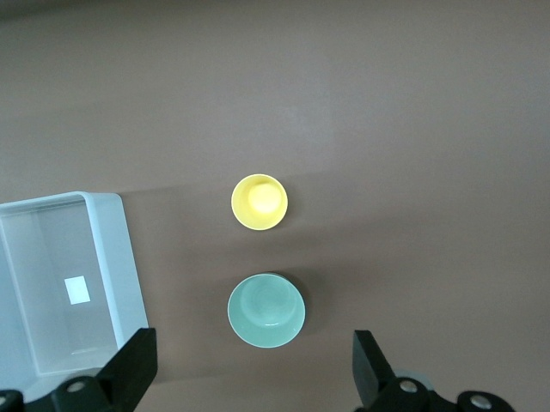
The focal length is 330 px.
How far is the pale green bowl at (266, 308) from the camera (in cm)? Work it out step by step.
Actual size ≈ 12.0 cm
Edges: (228, 310), (304, 310)
Size in the image = 304 − 228 = 76 px
Distance from the camera = focal length × actual size / size in the image = 330 × 12.0 / 76 = 52.1 cm
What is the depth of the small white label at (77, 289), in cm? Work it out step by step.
Actual size ≈ 4.5 cm
Edges: (74, 277), (80, 302)
Size in the image = √((80 − 74)² + (302 − 277)²) = 26 px
Distance from the camera = focal length × actual size / size in the image = 330 × 4.5 / 26 = 57.1 cm
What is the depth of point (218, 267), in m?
0.553
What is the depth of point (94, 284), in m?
0.564
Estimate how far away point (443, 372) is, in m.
0.554
